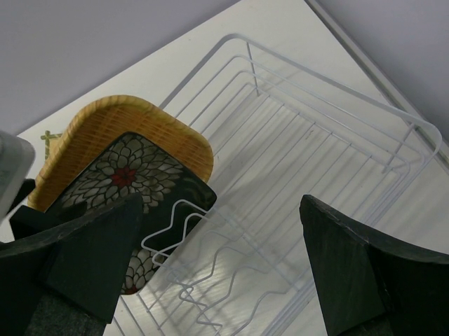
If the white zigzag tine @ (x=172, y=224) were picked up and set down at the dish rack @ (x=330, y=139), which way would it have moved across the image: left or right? right
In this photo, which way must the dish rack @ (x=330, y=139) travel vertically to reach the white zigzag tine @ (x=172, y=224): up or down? down
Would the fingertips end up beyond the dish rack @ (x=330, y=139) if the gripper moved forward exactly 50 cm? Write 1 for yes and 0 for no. 1
